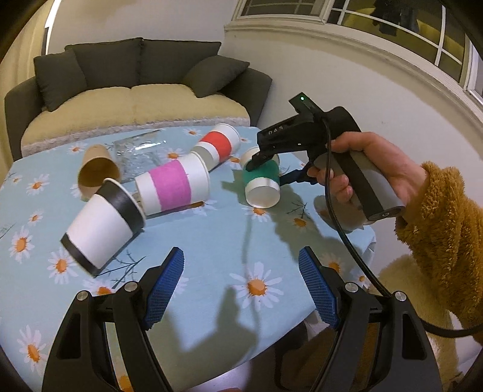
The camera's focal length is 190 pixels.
Question: the depth at the red-banded cup seen at [219, 145]?
A. 5 inches B. 13 inches C. 8 inches D. 20 inches
Answer: B

Question: From where the camera is, is the black-banded cup seen at [103, 223] the more distant one compared to the sofa seen at [136, 91]?
A. No B. Yes
Answer: A

Question: i need the depth for the brown cup seen at [96, 169]
A. 4 inches B. 12 inches C. 8 inches D. 6 inches
Answer: C

Question: The pink-banded cup seen at [174, 189] is how far from the camera?
A. 9 inches B. 5 inches
Answer: A

Question: Estimate how far the brown cup seen at [96, 169] lies from the black-banded cup seen at [103, 223] in the physical scene.
A. 5 inches B. 11 inches
Answer: A

